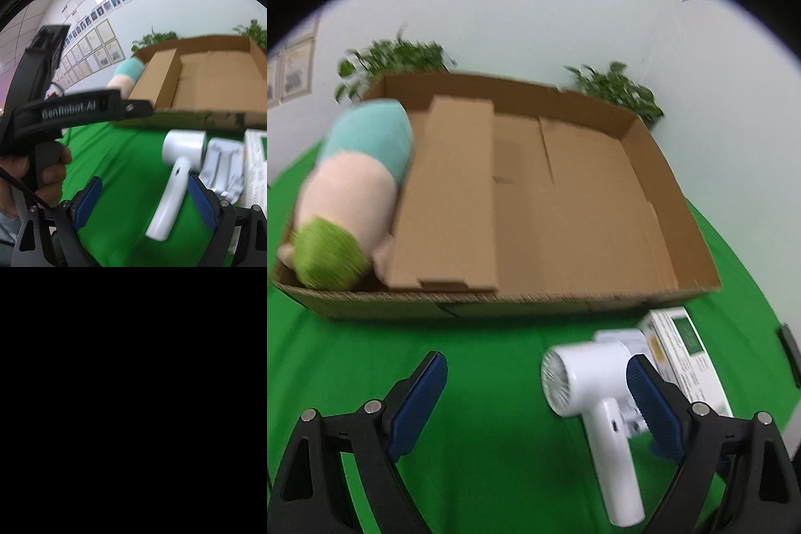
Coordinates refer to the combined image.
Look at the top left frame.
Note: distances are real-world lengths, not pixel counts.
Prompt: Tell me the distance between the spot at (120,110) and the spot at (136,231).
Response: 15.5 cm.

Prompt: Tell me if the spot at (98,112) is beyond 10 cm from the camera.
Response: No.

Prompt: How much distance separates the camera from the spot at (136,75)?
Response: 32.6 cm.

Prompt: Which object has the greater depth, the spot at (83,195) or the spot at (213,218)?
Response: The spot at (83,195).

